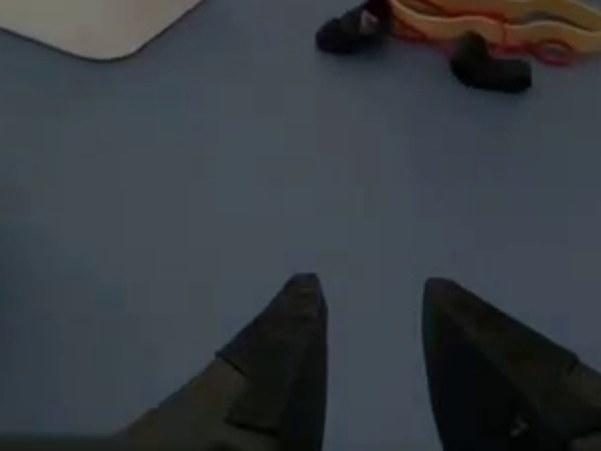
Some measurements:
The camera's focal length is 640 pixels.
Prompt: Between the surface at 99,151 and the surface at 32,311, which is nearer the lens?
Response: surface at 32,311

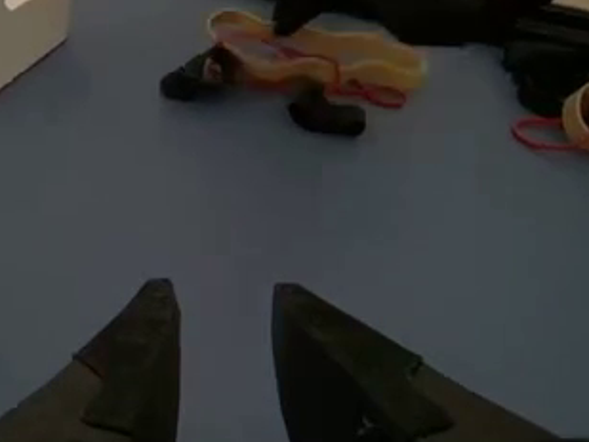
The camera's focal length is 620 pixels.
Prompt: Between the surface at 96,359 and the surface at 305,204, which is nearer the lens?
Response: surface at 96,359

